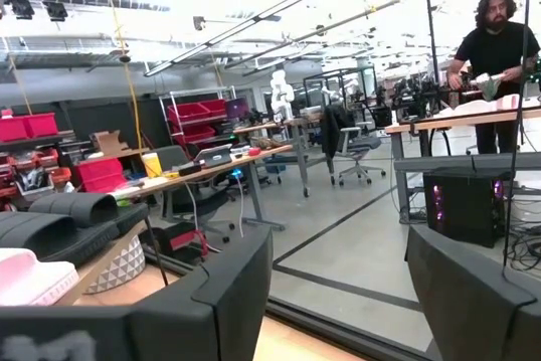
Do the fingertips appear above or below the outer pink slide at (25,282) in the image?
Above.
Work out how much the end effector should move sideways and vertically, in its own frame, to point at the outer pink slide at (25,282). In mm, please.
Left 233 millimeters, down 107 millimeters.
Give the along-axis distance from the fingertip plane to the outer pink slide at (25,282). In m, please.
Roughly 0.114 meters.
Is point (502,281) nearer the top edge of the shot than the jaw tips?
No.
